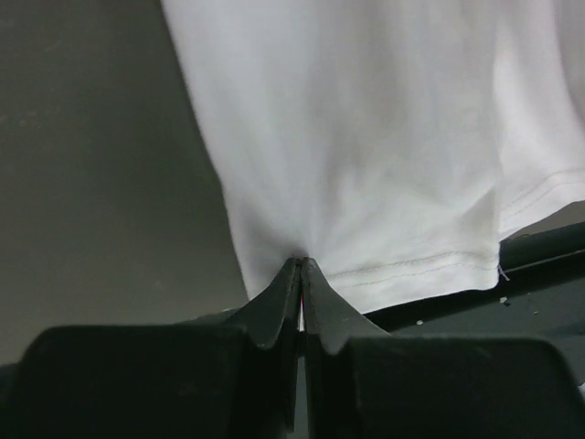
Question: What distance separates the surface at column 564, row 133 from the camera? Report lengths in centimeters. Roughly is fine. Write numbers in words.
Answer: fifteen centimetres

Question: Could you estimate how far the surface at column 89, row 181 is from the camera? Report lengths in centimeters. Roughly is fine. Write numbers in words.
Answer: eleven centimetres

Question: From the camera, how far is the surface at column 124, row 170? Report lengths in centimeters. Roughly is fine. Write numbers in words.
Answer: twelve centimetres

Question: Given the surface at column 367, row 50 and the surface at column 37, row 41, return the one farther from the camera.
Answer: the surface at column 367, row 50

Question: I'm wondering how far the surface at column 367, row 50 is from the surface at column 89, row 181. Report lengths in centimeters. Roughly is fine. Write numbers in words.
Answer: ten centimetres

